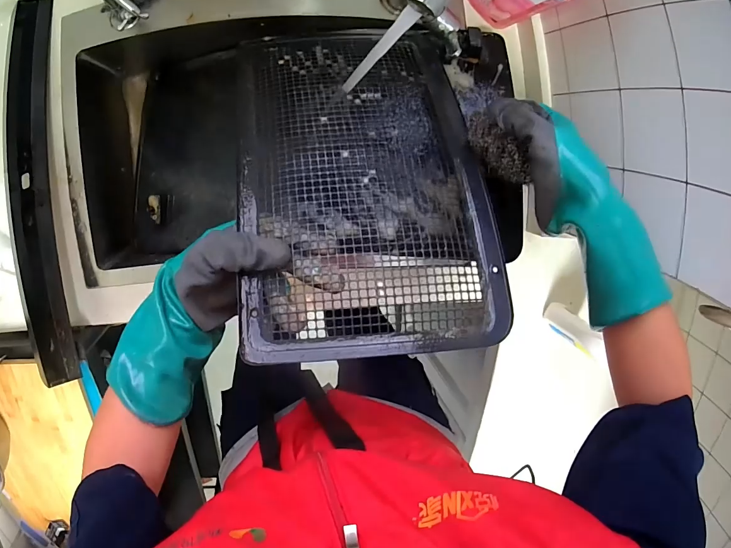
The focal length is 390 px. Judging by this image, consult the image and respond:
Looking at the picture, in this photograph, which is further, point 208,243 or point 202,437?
point 202,437

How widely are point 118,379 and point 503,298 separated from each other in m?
0.392

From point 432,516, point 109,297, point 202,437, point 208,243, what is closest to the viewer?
point 432,516

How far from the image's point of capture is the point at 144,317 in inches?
14.15

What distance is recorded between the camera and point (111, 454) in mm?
279

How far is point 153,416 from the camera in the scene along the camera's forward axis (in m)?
0.311

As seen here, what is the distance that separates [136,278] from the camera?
0.471 meters

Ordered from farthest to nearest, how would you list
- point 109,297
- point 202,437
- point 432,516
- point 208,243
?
point 202,437 > point 109,297 > point 208,243 > point 432,516

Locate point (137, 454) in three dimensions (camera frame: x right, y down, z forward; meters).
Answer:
(-0.212, 0.170, 0.292)

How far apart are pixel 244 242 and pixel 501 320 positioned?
0.257 metres

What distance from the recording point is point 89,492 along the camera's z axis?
0.246m

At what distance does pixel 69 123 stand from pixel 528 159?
573 mm

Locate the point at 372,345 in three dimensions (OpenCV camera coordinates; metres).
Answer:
(0.007, 0.064, 0.348)

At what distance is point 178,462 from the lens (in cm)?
93.8

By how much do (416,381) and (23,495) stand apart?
0.863 m

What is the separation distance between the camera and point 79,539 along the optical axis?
18.8 cm

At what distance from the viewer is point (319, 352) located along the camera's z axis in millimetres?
341

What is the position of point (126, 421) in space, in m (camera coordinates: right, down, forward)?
(-0.224, 0.138, 0.297)

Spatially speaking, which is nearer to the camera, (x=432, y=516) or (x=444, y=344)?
(x=432, y=516)

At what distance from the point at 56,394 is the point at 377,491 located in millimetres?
519

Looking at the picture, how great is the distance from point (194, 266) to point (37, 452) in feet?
1.777

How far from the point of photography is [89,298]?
1.537 ft
